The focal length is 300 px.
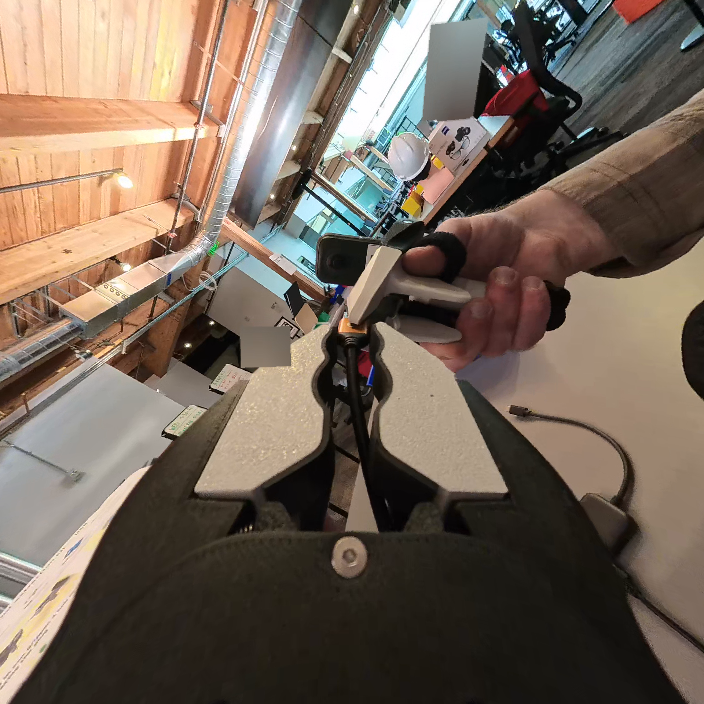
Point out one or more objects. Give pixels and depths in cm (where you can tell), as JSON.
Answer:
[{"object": "grey hub", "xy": [605, 521], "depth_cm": 24.6}, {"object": "small loose plug", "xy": [519, 410], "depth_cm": 38.5}, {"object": "black usb cable", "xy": [358, 411]}]

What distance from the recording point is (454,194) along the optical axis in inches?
62.85

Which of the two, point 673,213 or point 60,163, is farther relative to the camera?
point 60,163

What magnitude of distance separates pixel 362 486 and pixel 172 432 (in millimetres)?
1112

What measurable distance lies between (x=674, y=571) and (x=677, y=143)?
0.927ft

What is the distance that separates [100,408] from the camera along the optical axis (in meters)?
3.92

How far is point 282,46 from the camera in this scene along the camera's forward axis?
2916 mm

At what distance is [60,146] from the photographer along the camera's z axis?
6.921 feet

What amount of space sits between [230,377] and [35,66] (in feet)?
8.47

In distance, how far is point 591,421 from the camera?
1.023 ft

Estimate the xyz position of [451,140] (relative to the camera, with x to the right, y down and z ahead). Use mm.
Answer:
(557, -1188, 1660)

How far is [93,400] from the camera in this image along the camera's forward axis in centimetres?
393.2

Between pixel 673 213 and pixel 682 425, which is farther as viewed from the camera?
pixel 682 425

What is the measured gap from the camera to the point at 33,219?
2.67 m

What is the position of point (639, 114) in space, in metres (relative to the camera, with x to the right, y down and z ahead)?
(1.872, -1.547, 1.925)

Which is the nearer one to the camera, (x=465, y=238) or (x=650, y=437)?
(x=465, y=238)

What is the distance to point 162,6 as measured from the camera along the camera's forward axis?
2.53 meters

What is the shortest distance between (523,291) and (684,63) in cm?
310.1
